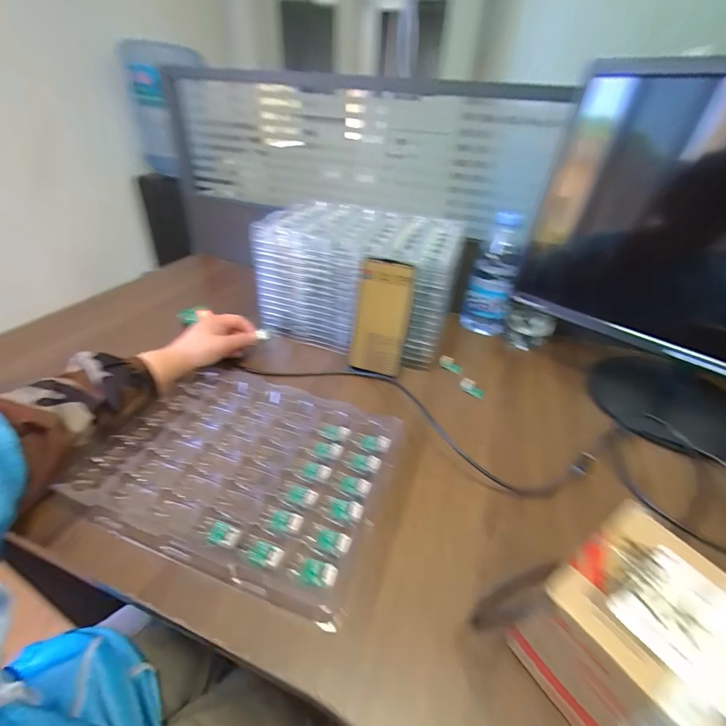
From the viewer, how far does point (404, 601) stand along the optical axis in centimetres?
28.8

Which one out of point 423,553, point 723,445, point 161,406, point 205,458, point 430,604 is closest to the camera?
point 430,604

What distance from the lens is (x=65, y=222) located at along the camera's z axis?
1.328m

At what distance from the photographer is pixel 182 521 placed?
0.307 metres

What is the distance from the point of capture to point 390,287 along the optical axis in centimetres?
45.4

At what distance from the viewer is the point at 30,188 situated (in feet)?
4.223

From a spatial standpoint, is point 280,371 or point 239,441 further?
point 280,371

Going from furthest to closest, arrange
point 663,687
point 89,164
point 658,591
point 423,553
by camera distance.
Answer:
point 89,164, point 423,553, point 658,591, point 663,687

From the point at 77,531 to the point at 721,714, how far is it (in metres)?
0.431

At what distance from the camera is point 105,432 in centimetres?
35.7

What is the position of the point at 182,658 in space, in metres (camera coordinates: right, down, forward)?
(-0.221, 0.362, 0.433)

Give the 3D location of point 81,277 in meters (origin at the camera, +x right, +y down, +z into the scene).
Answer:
(-1.156, -0.350, 1.451)

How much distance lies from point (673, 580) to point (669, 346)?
1.086 ft

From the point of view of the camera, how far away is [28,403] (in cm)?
32.3

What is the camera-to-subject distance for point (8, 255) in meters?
1.407

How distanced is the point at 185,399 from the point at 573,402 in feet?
1.603

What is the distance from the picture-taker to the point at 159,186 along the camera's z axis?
1205 mm

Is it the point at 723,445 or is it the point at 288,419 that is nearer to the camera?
the point at 288,419

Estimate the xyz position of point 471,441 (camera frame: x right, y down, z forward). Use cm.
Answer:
(13.6, 9.9, 44.7)

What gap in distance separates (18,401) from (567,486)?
53.7 cm

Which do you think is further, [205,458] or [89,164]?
[89,164]

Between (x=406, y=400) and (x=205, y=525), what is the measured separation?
25.8cm

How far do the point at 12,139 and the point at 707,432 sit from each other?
205.0cm
